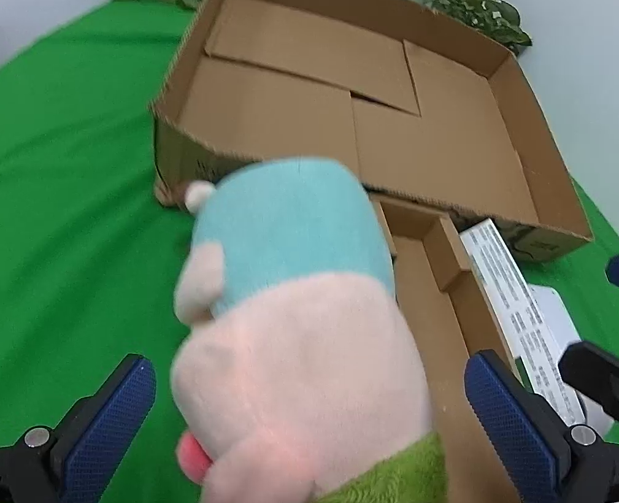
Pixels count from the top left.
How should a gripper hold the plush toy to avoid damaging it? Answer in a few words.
Gently, around its soft middle

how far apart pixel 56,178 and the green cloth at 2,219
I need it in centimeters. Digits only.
7.2

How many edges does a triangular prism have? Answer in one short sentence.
A triangular prism has nine edges.

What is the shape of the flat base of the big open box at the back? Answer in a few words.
Roughly rectangular

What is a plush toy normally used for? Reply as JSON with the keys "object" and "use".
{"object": "plush toy", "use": "playing and cuddling"}

